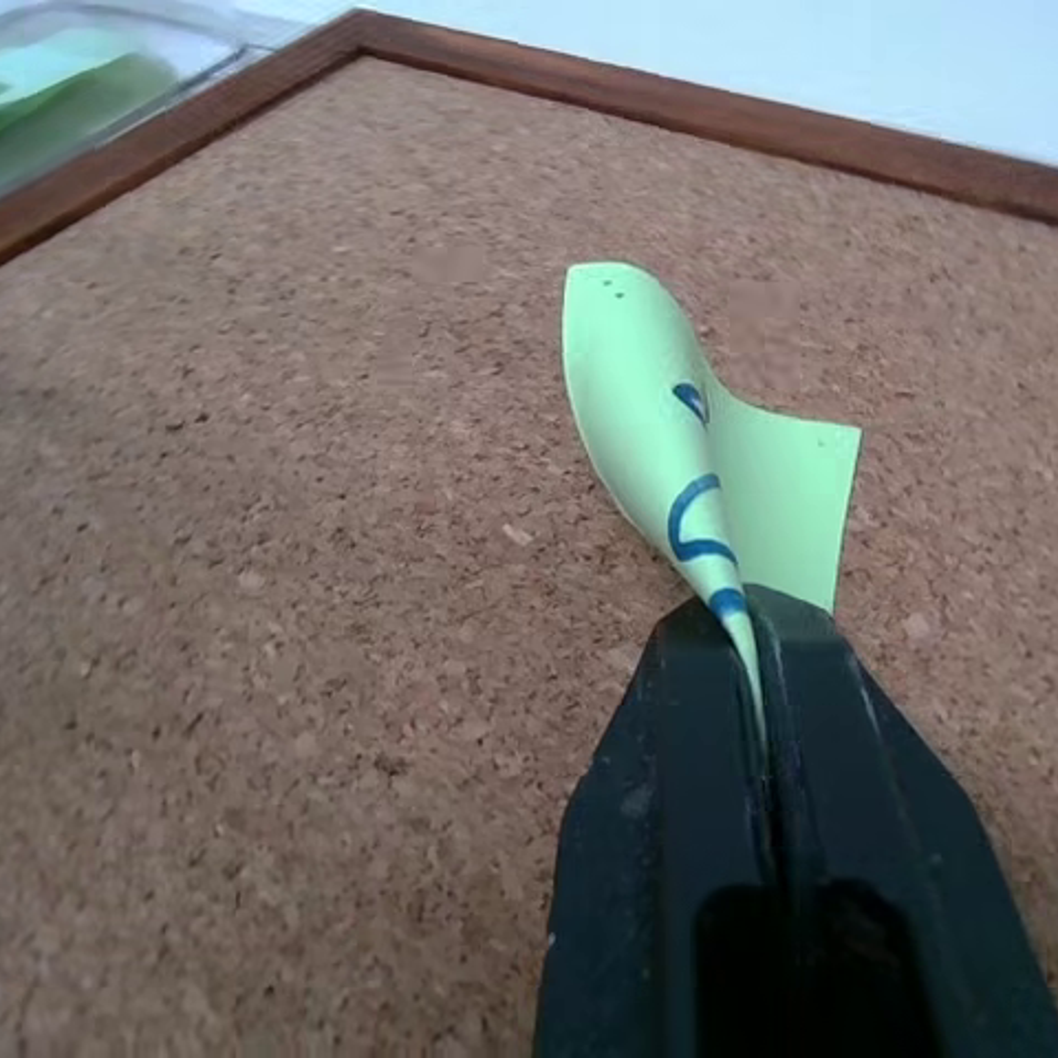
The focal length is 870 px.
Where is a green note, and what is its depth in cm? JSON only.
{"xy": [706, 463], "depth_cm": 9.6}
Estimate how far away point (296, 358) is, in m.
0.14
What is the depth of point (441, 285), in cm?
15.3
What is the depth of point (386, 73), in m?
0.21
